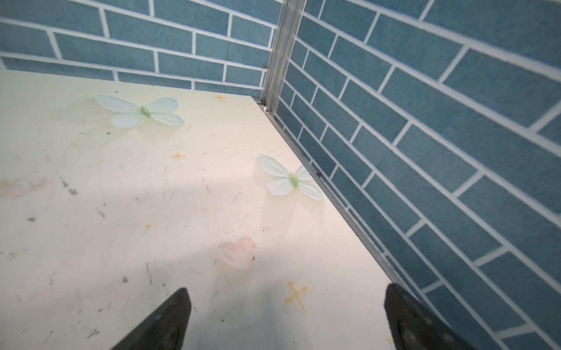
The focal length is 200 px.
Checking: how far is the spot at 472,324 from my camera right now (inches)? 9
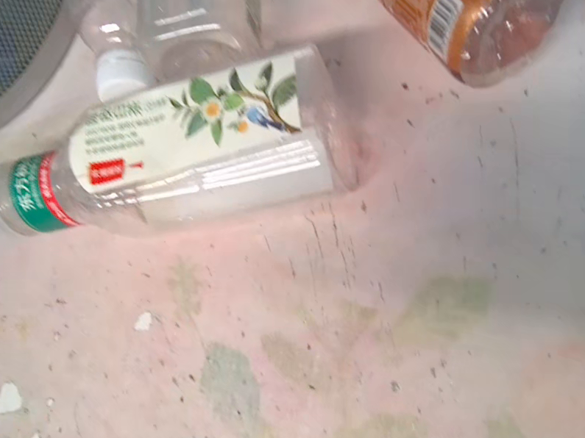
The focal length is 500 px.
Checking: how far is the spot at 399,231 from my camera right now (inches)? 10
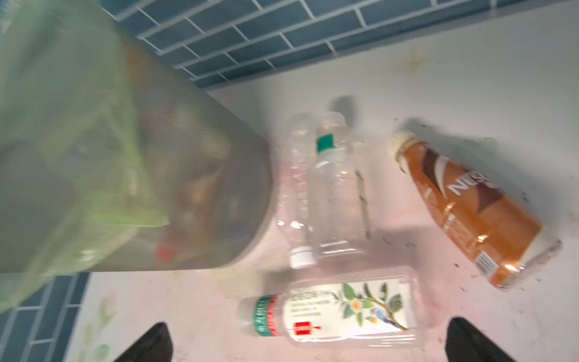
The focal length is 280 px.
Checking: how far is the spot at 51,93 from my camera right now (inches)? 7
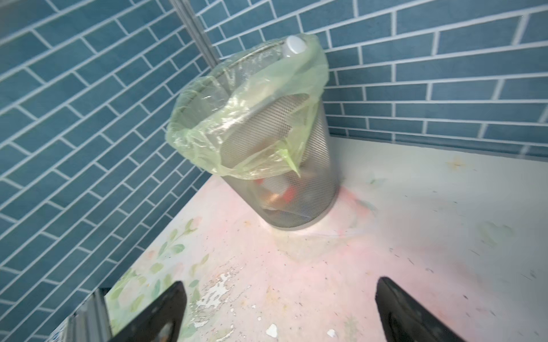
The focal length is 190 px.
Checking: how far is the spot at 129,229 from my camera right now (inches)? 24
